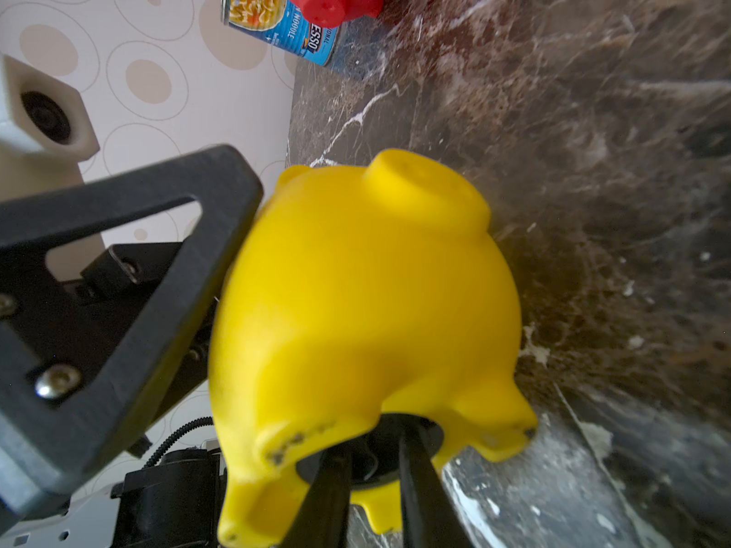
distant one of the spot at pixel (604,77), the spot at pixel (292,438)	The spot at pixel (604,77)
the spot at pixel (594,316) camera depth	3.6 inches
nearest to cam (the spot at pixel (232,98)|the spot at pixel (79,396))	The spot at pixel (79,396)
the spot at pixel (704,217) distance from lens	2.8 inches
dist the spot at pixel (704,217) to the spot at pixel (79,396)	6.0 inches
the spot at pixel (665,457) distance from lens	3.0 inches
